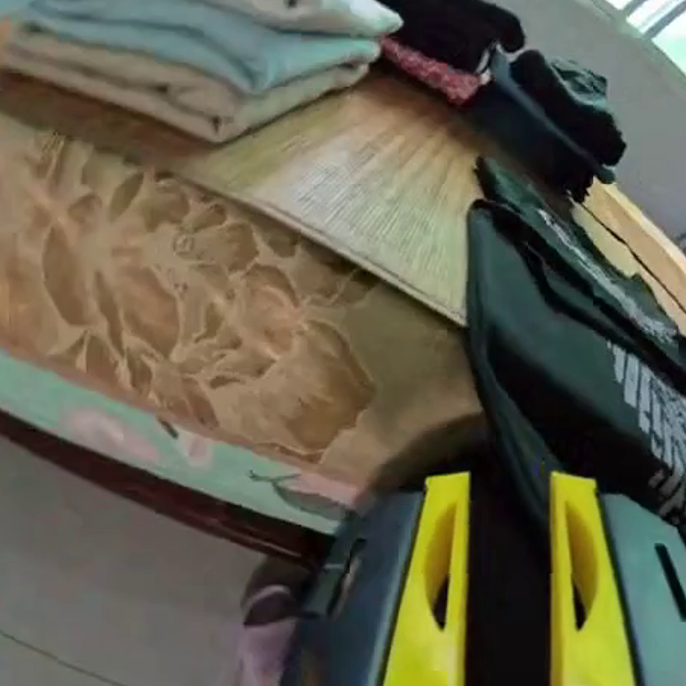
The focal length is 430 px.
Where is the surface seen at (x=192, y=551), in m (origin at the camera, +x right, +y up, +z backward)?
(-0.278, -0.324, -0.681)

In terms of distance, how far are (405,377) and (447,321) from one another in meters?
0.055

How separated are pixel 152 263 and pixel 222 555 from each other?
55.6 cm

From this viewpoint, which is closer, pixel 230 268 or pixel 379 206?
pixel 230 268

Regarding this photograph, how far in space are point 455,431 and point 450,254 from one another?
0.572 ft

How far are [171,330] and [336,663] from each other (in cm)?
30.6

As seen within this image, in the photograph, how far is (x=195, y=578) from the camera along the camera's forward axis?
650 millimetres

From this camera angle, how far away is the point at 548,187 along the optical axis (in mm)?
860

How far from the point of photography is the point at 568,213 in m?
0.808

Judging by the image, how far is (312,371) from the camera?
33.5 centimetres

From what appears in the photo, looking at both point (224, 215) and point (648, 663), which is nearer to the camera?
point (648, 663)

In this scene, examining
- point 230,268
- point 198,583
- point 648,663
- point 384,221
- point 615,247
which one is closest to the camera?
point 648,663

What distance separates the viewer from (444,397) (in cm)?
33.7

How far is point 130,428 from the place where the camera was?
382mm

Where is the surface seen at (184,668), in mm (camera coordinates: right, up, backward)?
(-293, -462, -545)

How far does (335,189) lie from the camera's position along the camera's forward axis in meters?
0.401

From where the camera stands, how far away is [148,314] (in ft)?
1.083

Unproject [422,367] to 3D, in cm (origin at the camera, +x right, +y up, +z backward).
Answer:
(6.1, -1.8, -33.5)

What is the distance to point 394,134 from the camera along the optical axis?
1.925ft

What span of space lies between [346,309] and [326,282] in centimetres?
2.5

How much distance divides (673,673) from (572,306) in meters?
0.463

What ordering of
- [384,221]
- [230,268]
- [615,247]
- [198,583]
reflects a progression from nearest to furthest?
[230,268]
[384,221]
[198,583]
[615,247]
